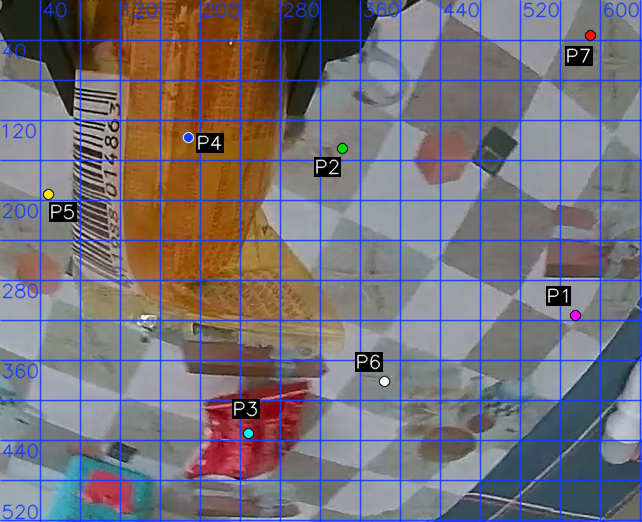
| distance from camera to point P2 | 0.269 m. |
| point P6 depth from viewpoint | 0.355 m. |
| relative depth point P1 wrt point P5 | 0.089 m. |
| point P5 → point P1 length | 0.353 m. |
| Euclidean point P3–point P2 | 0.180 m. |
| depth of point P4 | 0.087 m. |
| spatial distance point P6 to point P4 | 0.295 m. |
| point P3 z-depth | 0.315 m. |
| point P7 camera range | 0.251 m. |
